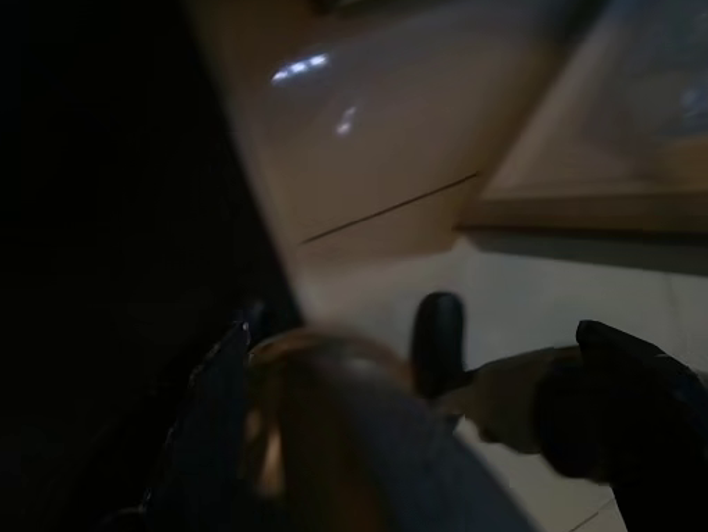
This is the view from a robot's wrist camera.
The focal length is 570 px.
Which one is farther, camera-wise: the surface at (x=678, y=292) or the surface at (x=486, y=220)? The surface at (x=678, y=292)
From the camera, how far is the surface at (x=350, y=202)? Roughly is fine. 26 inches
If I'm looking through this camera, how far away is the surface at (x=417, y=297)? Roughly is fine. 28 inches
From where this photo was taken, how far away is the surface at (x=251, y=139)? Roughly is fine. 25 inches
